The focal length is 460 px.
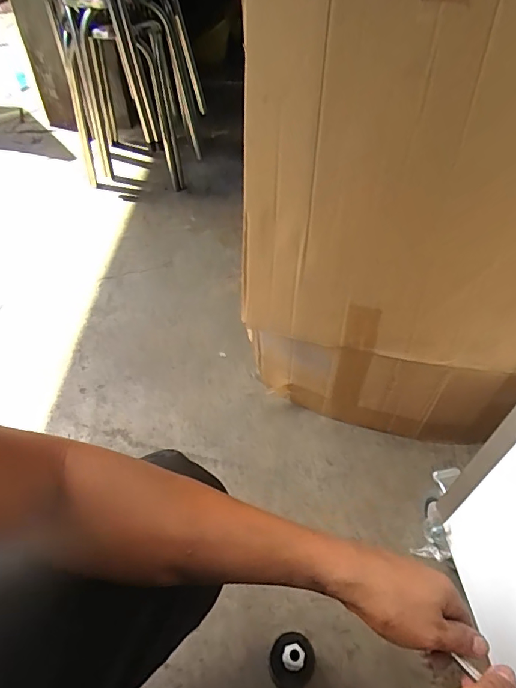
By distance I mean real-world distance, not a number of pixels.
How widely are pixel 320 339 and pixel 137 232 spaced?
0.785 m

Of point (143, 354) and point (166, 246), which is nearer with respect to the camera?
point (143, 354)

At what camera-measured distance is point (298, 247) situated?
2.247 feet

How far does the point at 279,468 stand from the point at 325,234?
43.8 cm

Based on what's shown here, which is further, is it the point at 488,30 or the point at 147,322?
the point at 147,322

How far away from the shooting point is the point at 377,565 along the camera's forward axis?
37.6cm

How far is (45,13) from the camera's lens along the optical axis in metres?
1.223

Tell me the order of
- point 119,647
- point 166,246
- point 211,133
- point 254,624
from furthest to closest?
point 211,133
point 166,246
point 254,624
point 119,647

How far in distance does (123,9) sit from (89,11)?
0.271 feet

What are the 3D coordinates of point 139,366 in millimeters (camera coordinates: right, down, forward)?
(-260, 50, 1000)

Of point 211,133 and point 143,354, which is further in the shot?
point 211,133

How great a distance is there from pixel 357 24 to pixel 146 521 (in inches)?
20.78

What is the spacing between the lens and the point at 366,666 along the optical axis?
664 mm

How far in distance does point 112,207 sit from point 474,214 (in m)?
1.200

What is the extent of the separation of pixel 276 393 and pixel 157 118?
0.881 m

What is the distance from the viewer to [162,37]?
1200 millimetres

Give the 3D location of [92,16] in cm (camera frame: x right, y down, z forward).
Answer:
(-39.9, -78.7, 107.5)

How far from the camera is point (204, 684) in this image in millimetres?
649

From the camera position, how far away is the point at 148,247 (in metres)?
1.258

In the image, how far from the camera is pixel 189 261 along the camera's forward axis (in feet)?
4.066

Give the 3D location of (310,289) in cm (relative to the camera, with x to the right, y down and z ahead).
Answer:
(8.3, -8.5, 71.3)

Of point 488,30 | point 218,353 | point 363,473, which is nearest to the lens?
point 488,30

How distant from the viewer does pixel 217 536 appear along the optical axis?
35.4cm
